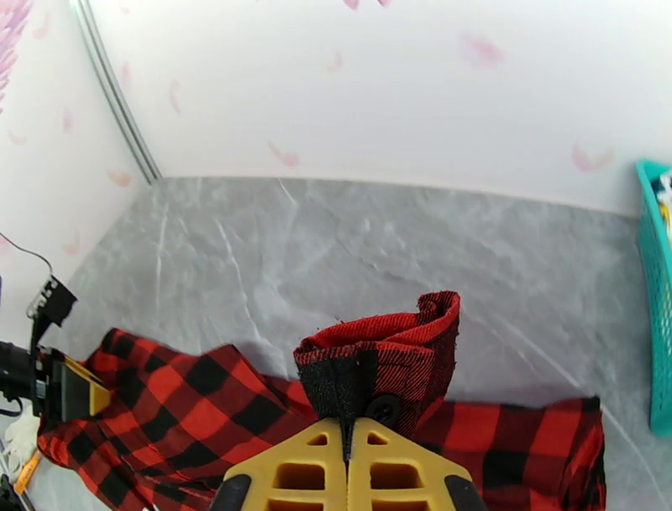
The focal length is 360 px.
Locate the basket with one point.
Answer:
(657, 295)

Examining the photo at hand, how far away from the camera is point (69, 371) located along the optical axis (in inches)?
9.63

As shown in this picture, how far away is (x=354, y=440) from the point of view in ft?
0.246

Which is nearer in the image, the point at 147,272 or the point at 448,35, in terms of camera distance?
the point at 448,35

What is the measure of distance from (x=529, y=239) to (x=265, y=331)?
333mm

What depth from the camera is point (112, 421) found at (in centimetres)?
29.1

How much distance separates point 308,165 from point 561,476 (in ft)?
1.824

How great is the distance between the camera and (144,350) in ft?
1.215

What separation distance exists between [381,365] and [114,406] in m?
0.369

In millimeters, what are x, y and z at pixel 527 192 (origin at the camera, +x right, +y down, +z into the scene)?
(260, -92, 449)

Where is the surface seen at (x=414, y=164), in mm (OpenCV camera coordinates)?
(101, -136, 501)

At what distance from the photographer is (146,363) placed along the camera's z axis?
35.7 cm

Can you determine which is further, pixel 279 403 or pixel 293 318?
pixel 293 318

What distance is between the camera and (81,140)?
22.02 inches

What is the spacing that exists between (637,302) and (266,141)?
0.602 meters

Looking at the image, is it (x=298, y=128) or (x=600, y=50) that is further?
(x=298, y=128)

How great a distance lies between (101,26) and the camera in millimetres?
468

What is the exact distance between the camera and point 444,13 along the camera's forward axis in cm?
32.4

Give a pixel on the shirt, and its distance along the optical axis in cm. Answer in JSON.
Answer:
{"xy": [396, 349], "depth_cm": 9.2}
